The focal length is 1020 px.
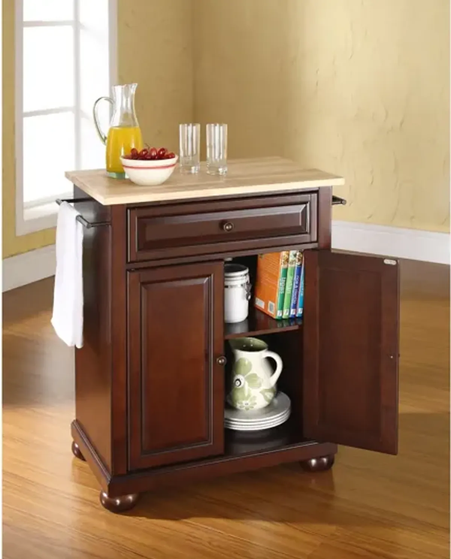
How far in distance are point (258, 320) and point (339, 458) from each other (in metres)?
0.50

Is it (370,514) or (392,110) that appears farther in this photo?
(392,110)

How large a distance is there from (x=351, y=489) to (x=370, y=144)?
8.97 feet

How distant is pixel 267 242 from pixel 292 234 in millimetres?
76

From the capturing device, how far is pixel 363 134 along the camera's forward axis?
5.16 meters

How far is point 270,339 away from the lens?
9.74 ft

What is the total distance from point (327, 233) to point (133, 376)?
0.63 metres

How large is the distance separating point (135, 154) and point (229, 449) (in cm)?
82

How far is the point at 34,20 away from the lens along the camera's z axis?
4828mm

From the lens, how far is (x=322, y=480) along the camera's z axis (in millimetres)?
2791

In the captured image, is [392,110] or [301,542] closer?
[301,542]

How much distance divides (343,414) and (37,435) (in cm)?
95

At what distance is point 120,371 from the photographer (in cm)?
252

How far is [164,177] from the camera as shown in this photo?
2.51m

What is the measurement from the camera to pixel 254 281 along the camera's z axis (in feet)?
9.53

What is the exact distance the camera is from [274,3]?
17.2 ft

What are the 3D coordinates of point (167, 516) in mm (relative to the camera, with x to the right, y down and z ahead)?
(-148, 599, 2588)

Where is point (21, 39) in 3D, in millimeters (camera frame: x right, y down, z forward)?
(-903, -1067, 4547)

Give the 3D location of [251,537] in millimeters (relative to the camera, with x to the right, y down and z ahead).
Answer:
(63, 626, 2484)

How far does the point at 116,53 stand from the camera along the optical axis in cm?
504
